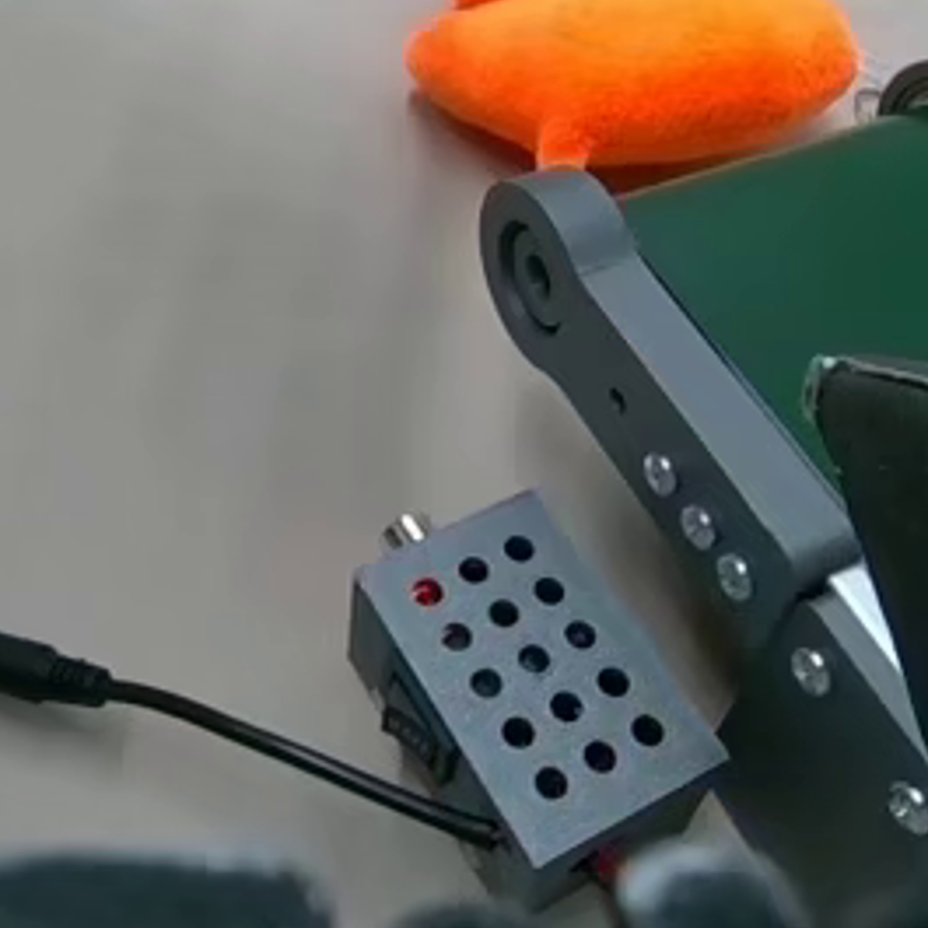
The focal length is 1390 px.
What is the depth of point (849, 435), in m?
0.099
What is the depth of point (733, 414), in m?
0.219
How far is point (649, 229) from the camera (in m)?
0.248
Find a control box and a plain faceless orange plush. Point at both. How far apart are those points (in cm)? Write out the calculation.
Control box: pixel (548, 684), depth ≈ 22.5 cm
Plain faceless orange plush: pixel (642, 33), depth ≈ 32.0 cm
Offset in the image plane ≈ 13.1 cm
Depth offset = 32.0 - 22.5 = 9.5 cm
Total distance = sqrt(offset in the image plane^2 + depth offset^2) = sqrt(13.1^2 + 9.5^2) = 16.2 cm
